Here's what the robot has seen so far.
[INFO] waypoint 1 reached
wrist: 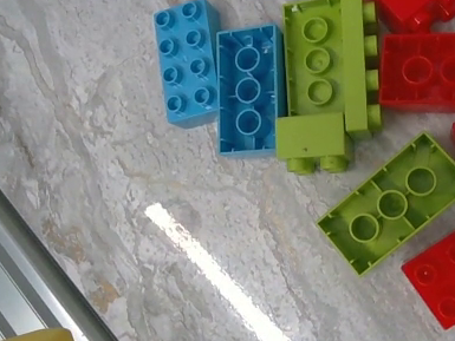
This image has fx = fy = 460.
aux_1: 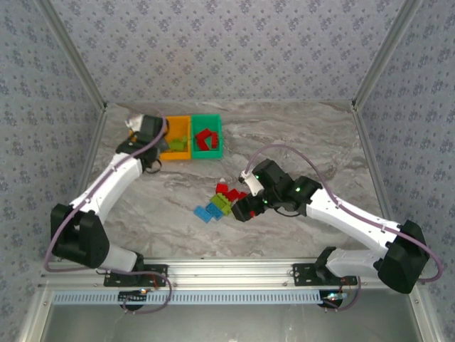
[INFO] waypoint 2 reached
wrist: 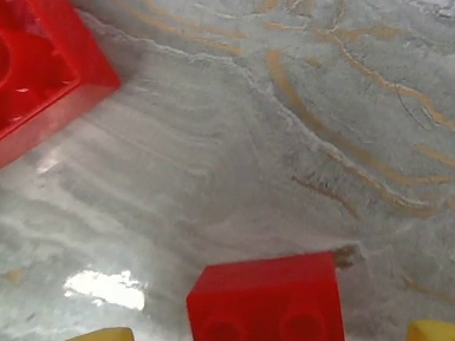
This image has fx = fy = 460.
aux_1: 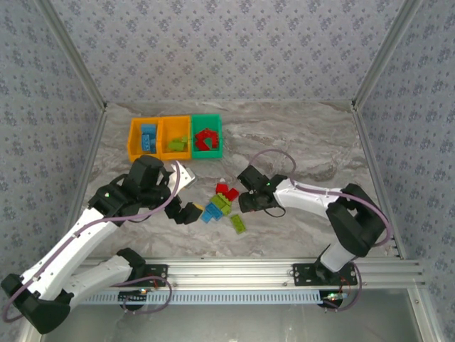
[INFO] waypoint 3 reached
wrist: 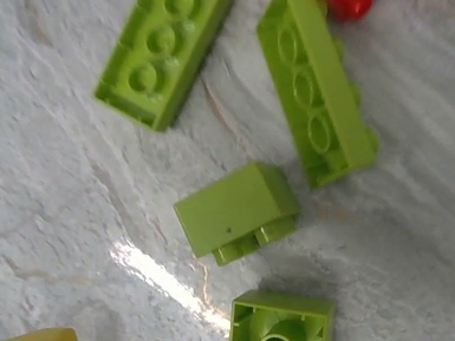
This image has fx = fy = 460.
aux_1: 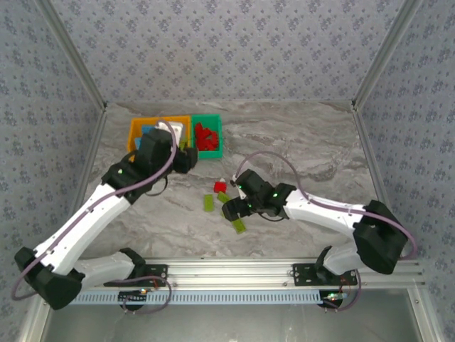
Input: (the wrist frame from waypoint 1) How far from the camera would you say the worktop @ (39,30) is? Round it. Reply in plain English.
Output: Relative to the camera, the worktop @ (39,30) sits at a depth of 32 cm.
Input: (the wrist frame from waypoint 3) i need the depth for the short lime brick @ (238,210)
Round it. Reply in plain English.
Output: The short lime brick @ (238,210) sits 14 cm from the camera.
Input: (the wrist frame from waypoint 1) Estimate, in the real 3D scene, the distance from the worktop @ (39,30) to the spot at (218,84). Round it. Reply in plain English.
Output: Measured point to point, the worktop @ (39,30) and the spot at (218,84) are 15 cm apart.
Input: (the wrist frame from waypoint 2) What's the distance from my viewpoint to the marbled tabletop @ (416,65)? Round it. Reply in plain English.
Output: Looking through the camera, the marbled tabletop @ (416,65) is about 10 cm away.
